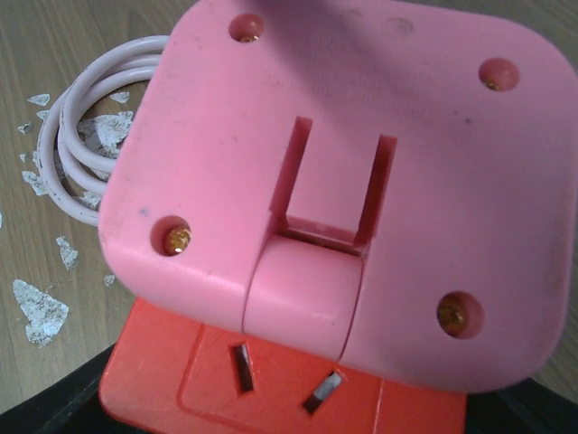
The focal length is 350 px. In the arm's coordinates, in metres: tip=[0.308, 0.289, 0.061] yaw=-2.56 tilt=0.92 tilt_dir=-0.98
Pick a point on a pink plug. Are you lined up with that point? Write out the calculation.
Pink plug: pixel (344, 181)
Where the gripper would land, going straight down: (292, 339)
Gap right in the picture ≈ 0.008 m
Gap up in the picture ≈ 0.014 m
Picture right, in the arm's axes = (cos(yaw), sin(yaw)) = (cos(-2.56), sin(-2.56)) = (-0.836, -0.549)
Picture up, in the arm's axes = (-sin(yaw), cos(yaw)) = (0.549, -0.836)
Move = gap right × picture right + gap up × picture up = 0.008 × (-0.836, -0.549) + 0.014 × (0.549, -0.836) = (0.001, -0.016) m
Target = tip + move = (0.308, 0.289) + (0.001, -0.016) = (0.309, 0.273) m
Length of the move = √(0.001² + (-0.016)²) = 0.016 m
Lined up (within 0.02 m)? 0.016 < 0.02, so yes
